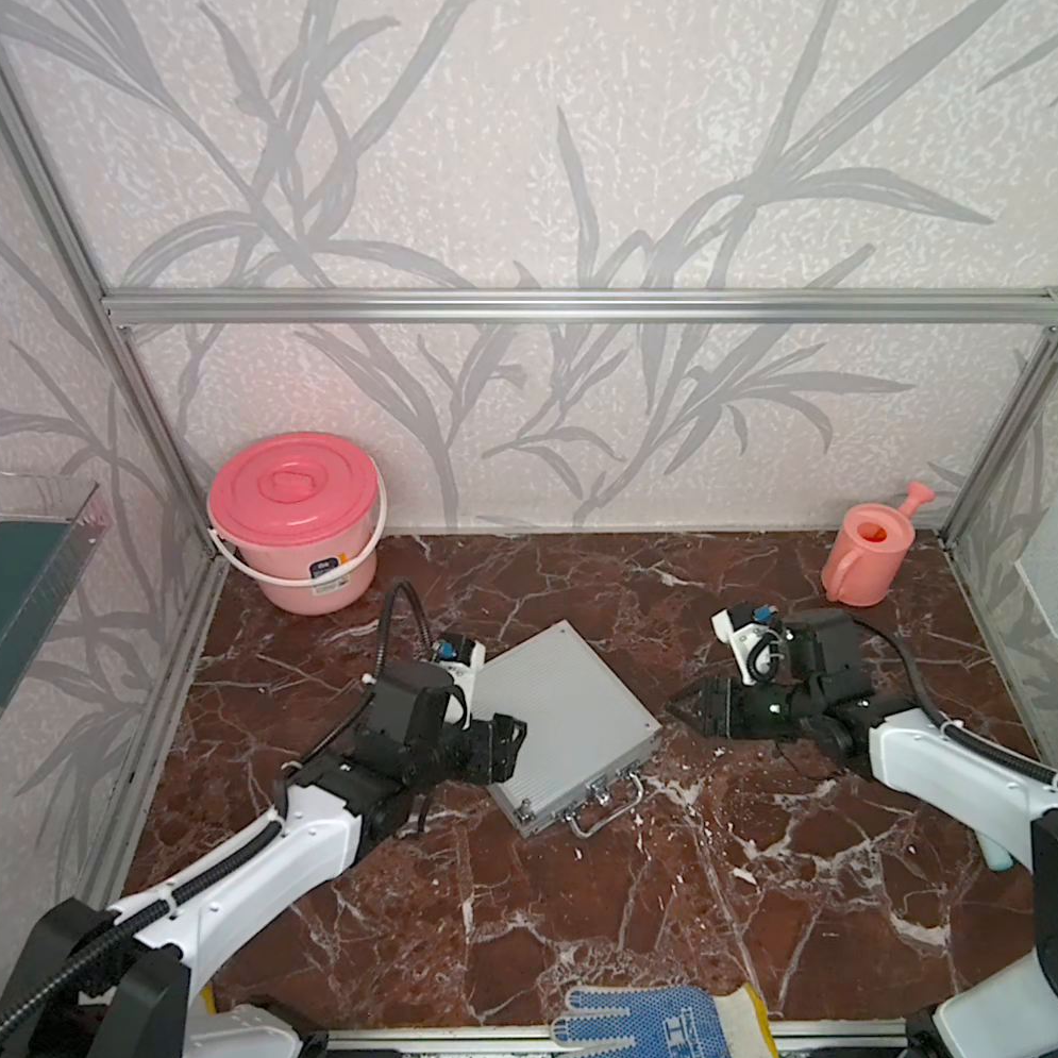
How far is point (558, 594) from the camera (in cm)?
116.6
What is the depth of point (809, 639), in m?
0.736
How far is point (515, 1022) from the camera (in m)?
0.795
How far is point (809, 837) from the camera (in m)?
0.924
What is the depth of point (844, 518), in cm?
109.6
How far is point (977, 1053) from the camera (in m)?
0.618
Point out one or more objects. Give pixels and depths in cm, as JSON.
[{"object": "blue dotted work glove", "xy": [678, 1042], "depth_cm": 77.7}]
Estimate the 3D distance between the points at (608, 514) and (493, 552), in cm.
19.7
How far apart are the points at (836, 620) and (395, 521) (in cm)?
76.1
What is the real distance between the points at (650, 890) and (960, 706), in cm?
49.3
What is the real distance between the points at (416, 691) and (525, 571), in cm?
56.0
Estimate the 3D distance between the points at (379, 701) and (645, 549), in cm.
64.8
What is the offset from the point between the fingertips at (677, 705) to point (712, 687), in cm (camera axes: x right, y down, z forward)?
2.3, -3.0, -8.4
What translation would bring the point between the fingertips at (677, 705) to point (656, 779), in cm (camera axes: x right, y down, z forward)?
-1.4, 10.2, 7.2
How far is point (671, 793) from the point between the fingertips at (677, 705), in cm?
13.0
